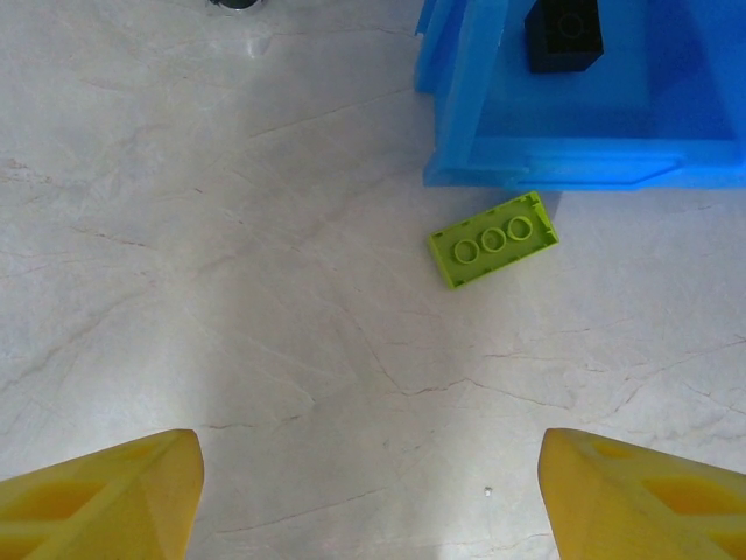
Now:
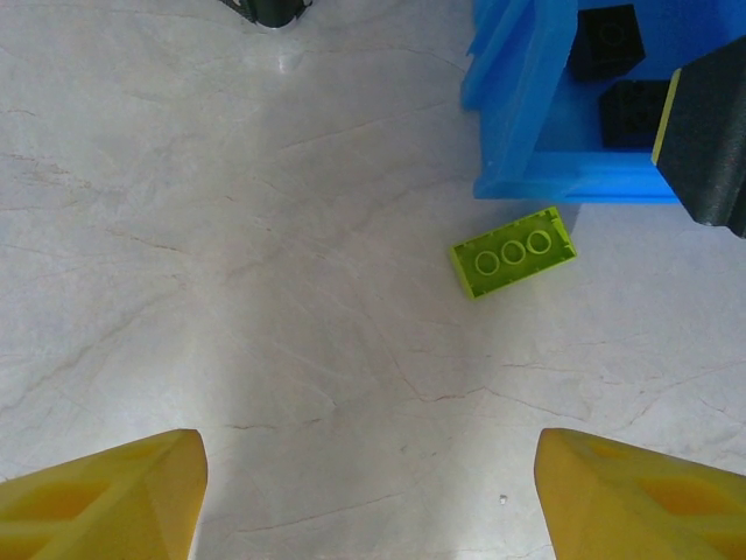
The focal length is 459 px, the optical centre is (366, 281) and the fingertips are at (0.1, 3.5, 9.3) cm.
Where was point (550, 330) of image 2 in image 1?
[532, 318]
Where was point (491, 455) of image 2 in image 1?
[475, 447]
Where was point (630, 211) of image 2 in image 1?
[612, 195]
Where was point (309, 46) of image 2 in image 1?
[278, 28]
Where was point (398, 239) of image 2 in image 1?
[374, 229]
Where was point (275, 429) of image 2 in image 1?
[253, 428]
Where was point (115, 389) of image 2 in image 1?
[86, 391]
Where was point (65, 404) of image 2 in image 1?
[34, 408]
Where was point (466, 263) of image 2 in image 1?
[445, 251]
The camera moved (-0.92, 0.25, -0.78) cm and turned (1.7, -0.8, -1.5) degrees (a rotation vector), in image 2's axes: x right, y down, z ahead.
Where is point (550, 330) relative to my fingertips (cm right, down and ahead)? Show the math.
In image 1: (532, 318)
Lens distortion: small, but the point shifts too little to triangulate reliably
Depth: about 25.8 cm
Right of the camera = (x - centre x) * depth / focal length = (550 - 366) * 25.8 / 459 = 10.3 cm
Down from the camera = (y - centre y) * depth / focal length = (330 - 281) * 25.8 / 459 = 2.8 cm
Offset = (right, down, depth) - fingertips = (10.3, 2.8, 25.8) - (0.1, 3.5, 9.3) = (10.2, -0.7, 16.5) cm
If I closed now, would that point be between the fingertips? no
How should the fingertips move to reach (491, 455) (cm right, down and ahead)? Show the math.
In image 1: (475, 447)
Lens distortion: small
Corrected for the turn = (475, 447) rotated by (-1.7, 0.8, 1.5) degrees = (478, 466)
Shift in x = 478 - 491 = -13 px
Pixels from centre = 478 - 366 = 112 px
Depth = (focal length * move right - pixels from centre * move ahead) / shift = (459 * (-0.92) - 112 * (-0.78)) / (-13) = (-422.28 - (-87.36)) / (-13) = -334.92 / (-13) = 25.8 cm
Right of the camera = (x - centre x) * depth / focal length = (491 - 366) * 25.8 / 459 = 7.0 cm
Down from the camera = (y - centre y) * depth / focal length = (455 - 281) * 25.8 / 459 = 9.8 cm
Offset = (right, down, depth) - fingertips = (7.0, 9.8, 25.8) - (0.1, 3.5, 9.3) = (6.9, 6.3, 16.5) cm
If I closed now, would that point be between the fingertips? no
